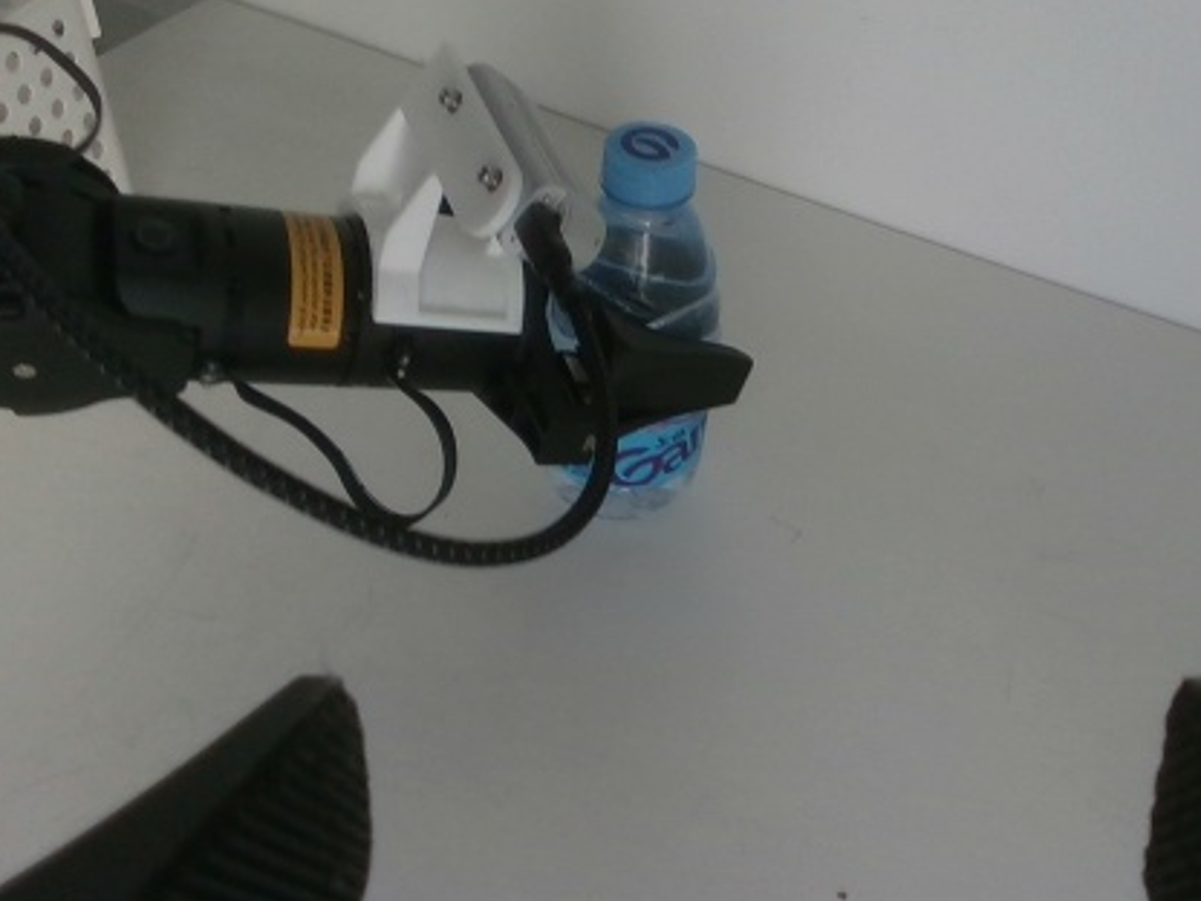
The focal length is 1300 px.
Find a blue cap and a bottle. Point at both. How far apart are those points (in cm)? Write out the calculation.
Blue cap: at (651, 151), depth: about 45.6 cm
Bottle: at (651, 272), depth: about 46.0 cm
Difference across the image: about 4.2 cm
Depth difference = 46.0 - 45.6 = 0.4 cm
Total distance = sqrt(difference across the image^2 + depth difference^2) = sqrt(4.2^2 + 0.4^2) = 4.2 cm
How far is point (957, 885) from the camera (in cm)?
43.4
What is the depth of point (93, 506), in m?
0.552
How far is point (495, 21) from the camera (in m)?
0.752
